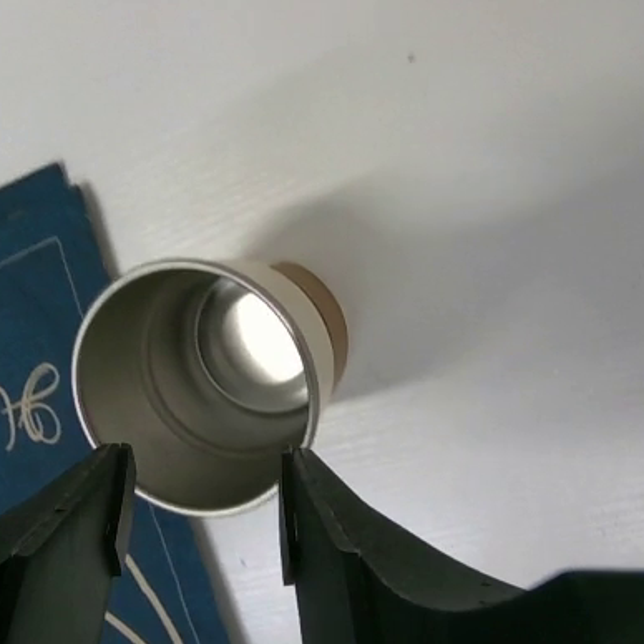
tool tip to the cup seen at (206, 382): 125 millimeters
